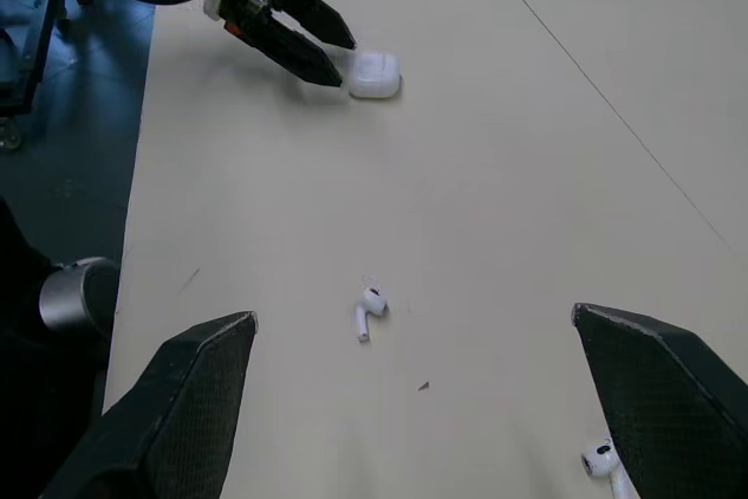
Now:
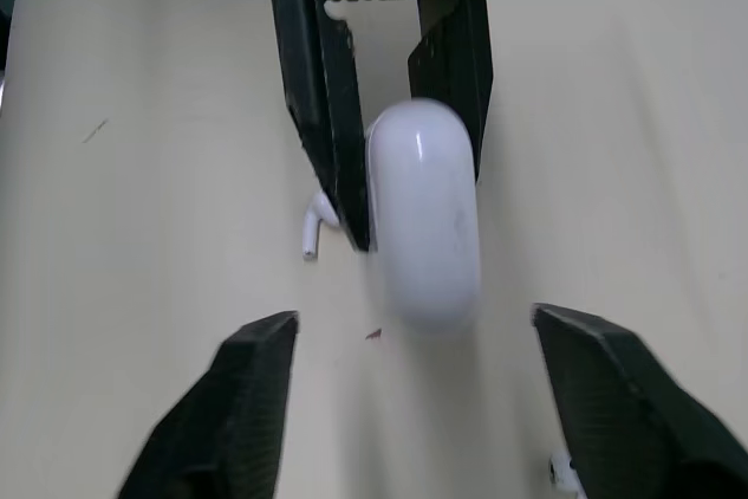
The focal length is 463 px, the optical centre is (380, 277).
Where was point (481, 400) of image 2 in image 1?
[514, 420]
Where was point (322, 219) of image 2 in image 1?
[368, 311]
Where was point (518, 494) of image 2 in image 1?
[563, 488]
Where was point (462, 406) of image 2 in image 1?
[501, 426]
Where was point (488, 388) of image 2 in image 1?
[517, 410]
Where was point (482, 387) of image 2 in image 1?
[513, 410]
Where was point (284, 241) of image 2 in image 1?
[343, 331]
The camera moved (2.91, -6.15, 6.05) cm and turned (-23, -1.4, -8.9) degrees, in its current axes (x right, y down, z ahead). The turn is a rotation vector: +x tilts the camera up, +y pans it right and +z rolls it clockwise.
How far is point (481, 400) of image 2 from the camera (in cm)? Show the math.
Same point in image 1: (514, 420)
Lens distortion: small
With the camera's turn undone = (514, 420) rotated by (23, 1.4, 8.9) degrees = (511, 250)
Parallax in y = 250 - 400 = -150 px
Pixels from centre = 250 - 277 = -27 px
Depth = (focal length × move down - pixels from centre × move ahead) / parallax = (463 × (-6.15) - (-27) × 6.05) / (-150) = (-2847.45 - (-163.35)) / (-150) = -2684.1 / (-150) = 17.9 cm
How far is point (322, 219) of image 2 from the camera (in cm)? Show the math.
Same point in image 1: (368, 311)
Lens distortion: small
With the camera's turn undone = (368, 311) rotated by (23, 1.4, 8.9) degrees = (389, 119)
Parallax in y = 119 - 219 = -100 px
Pixels from centre = 119 - 277 = -158 px
Depth = (focal length × move down - pixels from centre × move ahead) / parallax = (463 × (-6.15) - (-158) × 6.05) / (-100) = (-2847.45 - (-955.9)) / (-100) = -1891.55 / (-100) = 18.9 cm
